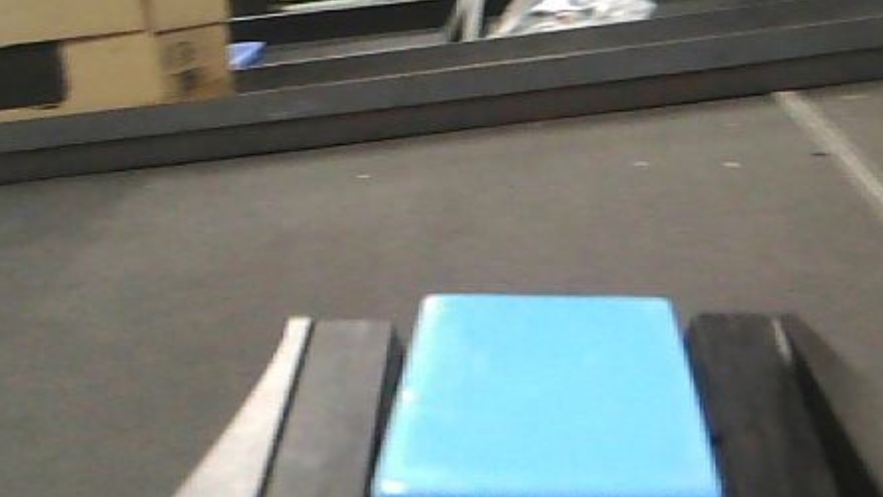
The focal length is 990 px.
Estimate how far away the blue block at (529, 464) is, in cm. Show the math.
True span ≈ 2.8 cm
Opposite edges: (379, 464), (714, 464)
Apparent span = 714 − 379 = 335 px
Distance = focal length × true span / apparent span = 990 × 2.8 / 335 = 8.3 cm
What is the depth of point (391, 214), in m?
0.952
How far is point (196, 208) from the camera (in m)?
1.020
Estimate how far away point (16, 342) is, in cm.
80.5
